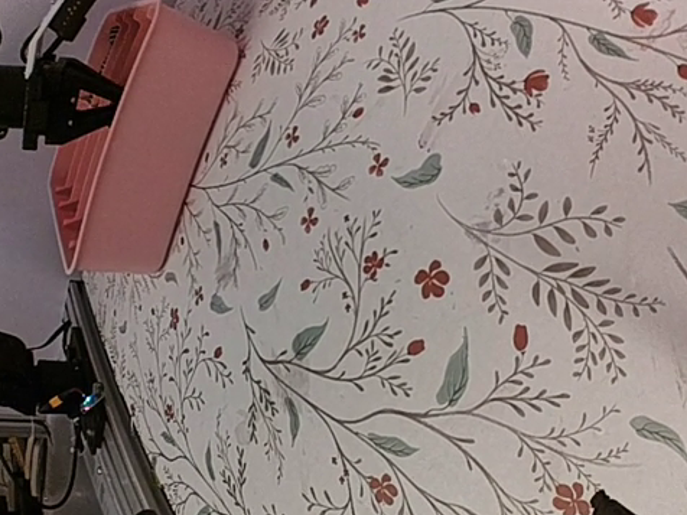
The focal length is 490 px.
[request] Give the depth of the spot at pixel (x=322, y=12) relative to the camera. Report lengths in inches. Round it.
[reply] It's roughly 12 in from the lens.
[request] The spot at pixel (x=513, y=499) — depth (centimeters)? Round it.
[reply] About 16 cm from the camera.
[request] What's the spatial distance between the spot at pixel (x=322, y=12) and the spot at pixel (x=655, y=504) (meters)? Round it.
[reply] 0.33 m
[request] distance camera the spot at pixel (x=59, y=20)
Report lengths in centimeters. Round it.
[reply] It's roughly 33 cm from the lens.
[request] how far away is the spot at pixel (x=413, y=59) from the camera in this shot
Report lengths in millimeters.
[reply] Close to 235 mm.
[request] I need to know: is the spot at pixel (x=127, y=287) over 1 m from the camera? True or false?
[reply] False
